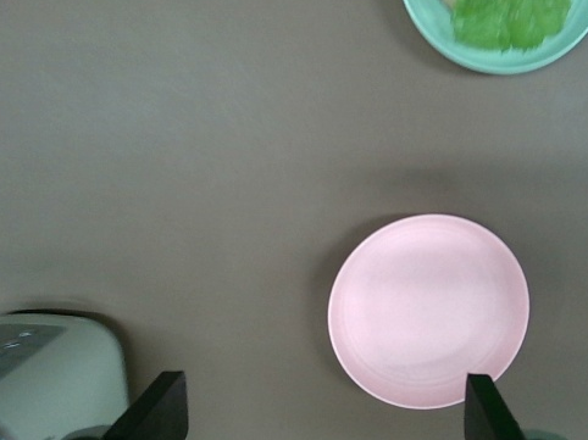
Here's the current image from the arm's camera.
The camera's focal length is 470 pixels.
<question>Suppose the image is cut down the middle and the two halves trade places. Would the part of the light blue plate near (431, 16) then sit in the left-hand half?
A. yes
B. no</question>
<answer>A</answer>
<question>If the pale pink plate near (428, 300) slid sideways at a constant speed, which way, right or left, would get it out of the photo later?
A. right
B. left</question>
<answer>B</answer>
